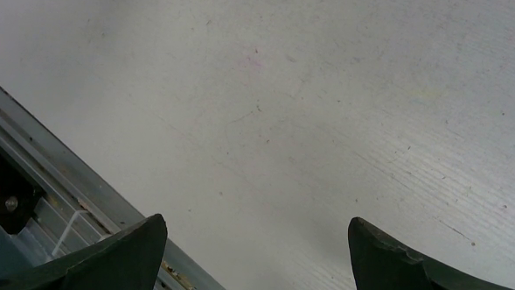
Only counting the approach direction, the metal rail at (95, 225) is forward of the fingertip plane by 12.4 cm.
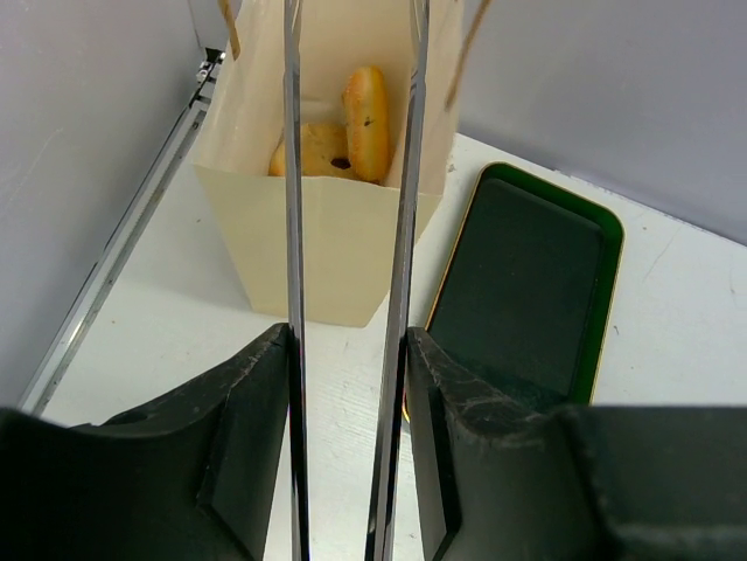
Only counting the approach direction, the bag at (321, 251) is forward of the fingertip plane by 11.5 cm.
